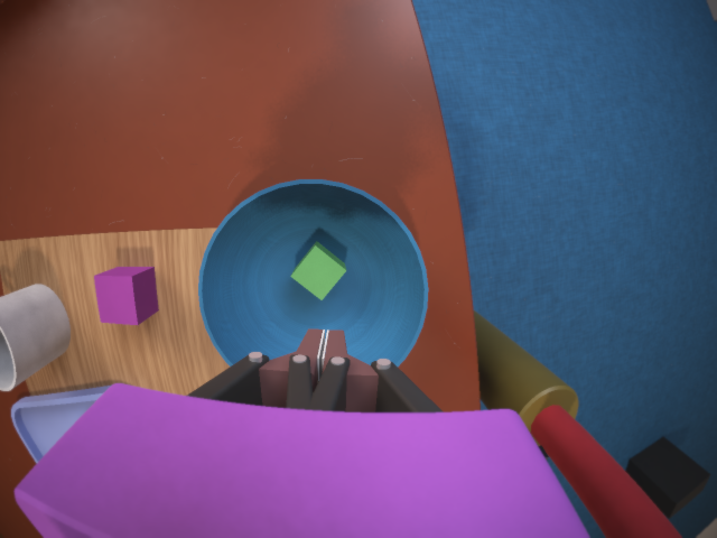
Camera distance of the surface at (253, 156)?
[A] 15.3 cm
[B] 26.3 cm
B

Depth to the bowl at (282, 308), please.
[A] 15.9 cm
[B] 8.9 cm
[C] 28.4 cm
C

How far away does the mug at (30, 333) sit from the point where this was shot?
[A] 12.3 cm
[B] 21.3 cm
B

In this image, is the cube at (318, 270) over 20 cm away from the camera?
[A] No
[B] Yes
B

